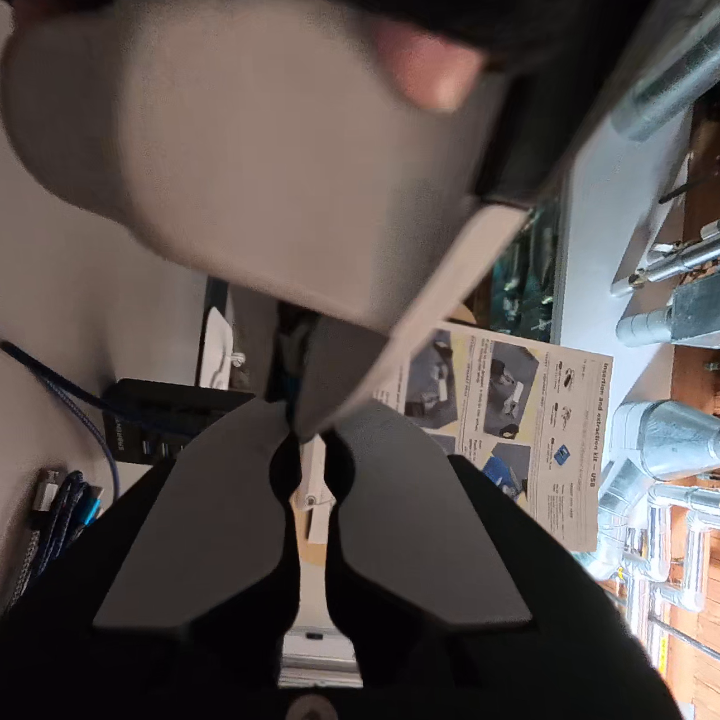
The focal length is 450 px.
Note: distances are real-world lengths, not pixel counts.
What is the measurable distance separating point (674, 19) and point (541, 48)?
0.015 m

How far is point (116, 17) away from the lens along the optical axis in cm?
3.8

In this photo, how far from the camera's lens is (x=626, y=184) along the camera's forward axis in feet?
10.752

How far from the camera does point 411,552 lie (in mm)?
73

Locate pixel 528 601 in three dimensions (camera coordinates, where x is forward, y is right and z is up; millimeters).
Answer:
(66, 25, -37)

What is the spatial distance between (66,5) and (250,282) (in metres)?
0.042

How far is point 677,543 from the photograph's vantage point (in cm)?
296.7

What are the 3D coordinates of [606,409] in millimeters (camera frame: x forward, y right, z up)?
(682, 349, -81)

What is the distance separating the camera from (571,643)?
0.198ft

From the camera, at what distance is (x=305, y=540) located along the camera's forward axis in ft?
1.552

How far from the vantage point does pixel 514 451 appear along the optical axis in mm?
612

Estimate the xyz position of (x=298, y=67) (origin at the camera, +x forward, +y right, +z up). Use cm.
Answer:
(4.9, -0.7, 2.9)

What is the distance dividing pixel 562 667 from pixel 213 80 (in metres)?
0.078

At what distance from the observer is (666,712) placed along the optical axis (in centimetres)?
5.3

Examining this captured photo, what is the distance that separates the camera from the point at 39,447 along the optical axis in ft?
0.648
